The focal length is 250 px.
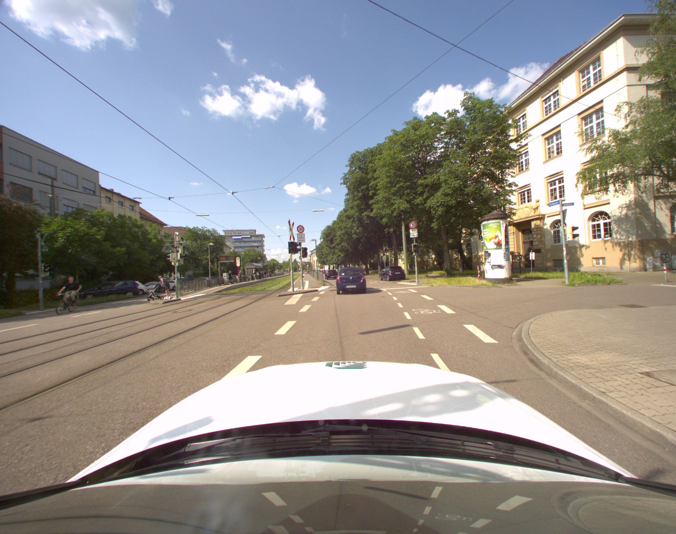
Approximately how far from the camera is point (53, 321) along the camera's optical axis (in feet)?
34.1

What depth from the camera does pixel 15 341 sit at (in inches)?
265

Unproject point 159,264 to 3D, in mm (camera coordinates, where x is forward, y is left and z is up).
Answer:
(35162, 25425, 92)

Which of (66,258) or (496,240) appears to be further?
(66,258)

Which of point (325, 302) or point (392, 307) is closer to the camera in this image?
point (392, 307)

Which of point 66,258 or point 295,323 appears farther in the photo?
point 66,258

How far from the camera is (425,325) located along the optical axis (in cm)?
650

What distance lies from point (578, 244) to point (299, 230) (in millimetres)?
24010

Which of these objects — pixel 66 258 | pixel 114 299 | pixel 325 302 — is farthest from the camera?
pixel 114 299

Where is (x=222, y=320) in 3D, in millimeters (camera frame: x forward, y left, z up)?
(7887, 3751, -1691)

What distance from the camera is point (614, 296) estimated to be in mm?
9411

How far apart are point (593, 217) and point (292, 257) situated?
97.9 ft

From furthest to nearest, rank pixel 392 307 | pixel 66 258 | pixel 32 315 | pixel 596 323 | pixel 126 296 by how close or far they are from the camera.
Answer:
pixel 126 296 > pixel 66 258 > pixel 32 315 > pixel 392 307 > pixel 596 323

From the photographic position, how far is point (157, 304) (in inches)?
560

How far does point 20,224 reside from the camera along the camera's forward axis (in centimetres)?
1963

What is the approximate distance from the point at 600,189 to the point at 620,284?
8.71 meters

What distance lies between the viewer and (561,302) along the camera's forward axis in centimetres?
886

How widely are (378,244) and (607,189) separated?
87.6 feet

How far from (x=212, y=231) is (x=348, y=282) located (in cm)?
5477

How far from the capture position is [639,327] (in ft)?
16.7

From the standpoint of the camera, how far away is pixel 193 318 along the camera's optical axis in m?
8.68

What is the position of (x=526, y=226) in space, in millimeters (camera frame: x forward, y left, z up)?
(27500, -19933, 4224)

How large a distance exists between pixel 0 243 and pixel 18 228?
67.0 inches
